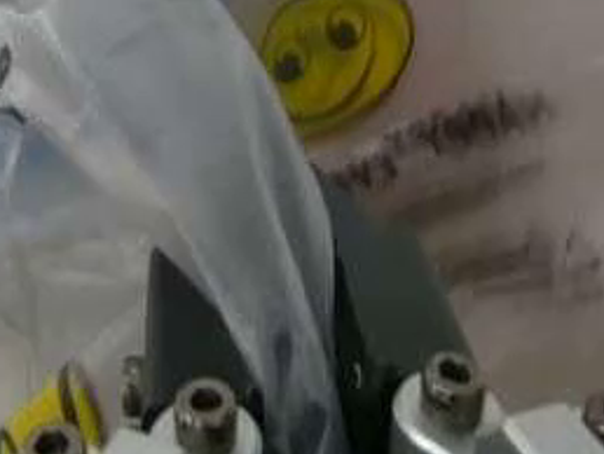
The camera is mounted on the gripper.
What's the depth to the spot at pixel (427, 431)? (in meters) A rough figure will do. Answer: 0.09
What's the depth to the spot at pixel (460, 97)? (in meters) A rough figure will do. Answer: 0.41
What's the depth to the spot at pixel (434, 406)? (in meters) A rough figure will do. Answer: 0.09
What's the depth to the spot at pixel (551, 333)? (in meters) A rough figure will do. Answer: 0.43
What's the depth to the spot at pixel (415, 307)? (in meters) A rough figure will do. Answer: 0.11
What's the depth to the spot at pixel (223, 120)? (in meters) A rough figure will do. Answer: 0.12
